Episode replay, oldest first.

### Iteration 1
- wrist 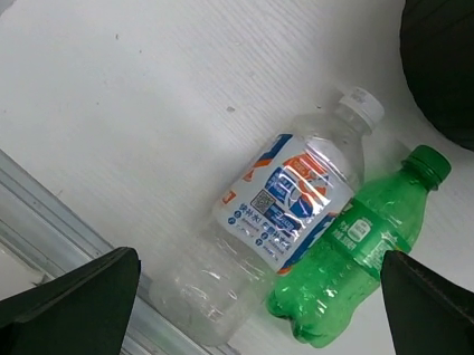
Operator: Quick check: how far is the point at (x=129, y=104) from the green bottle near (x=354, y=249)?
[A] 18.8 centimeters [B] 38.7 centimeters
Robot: A
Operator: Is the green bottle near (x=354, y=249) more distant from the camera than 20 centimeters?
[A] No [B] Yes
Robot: B
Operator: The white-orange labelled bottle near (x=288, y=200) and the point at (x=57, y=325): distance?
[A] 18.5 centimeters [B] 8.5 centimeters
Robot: A

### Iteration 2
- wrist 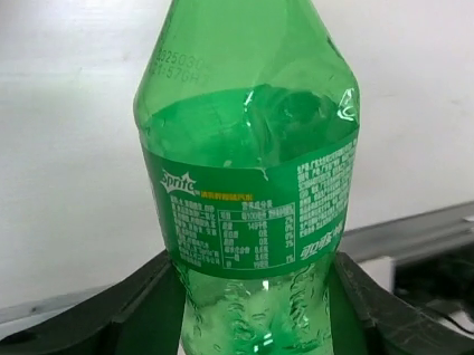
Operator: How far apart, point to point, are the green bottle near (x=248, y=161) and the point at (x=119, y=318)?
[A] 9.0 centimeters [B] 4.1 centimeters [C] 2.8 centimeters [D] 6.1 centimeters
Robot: B
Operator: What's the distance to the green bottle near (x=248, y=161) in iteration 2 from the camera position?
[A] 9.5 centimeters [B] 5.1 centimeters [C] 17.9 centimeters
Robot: A
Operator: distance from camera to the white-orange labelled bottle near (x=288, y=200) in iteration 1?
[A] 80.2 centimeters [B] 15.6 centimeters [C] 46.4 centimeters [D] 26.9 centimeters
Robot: D
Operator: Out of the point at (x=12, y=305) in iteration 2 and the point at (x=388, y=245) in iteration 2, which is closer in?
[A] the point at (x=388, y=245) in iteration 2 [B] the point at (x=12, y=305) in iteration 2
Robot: B
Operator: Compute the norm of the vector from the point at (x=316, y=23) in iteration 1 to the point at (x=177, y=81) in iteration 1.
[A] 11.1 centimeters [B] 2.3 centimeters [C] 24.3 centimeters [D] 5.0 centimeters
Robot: A
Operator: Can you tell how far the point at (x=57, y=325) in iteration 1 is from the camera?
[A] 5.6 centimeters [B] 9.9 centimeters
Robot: B
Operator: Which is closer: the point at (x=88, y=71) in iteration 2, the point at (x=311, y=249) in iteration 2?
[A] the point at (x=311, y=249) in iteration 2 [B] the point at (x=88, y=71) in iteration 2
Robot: A
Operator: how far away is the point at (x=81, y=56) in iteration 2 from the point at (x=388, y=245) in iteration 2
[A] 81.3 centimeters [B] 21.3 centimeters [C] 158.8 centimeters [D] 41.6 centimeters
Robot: D
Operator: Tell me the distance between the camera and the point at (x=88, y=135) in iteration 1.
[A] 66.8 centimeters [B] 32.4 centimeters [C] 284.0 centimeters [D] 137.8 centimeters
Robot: B
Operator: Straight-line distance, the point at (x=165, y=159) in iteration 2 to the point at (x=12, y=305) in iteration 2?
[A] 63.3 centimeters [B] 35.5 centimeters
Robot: B
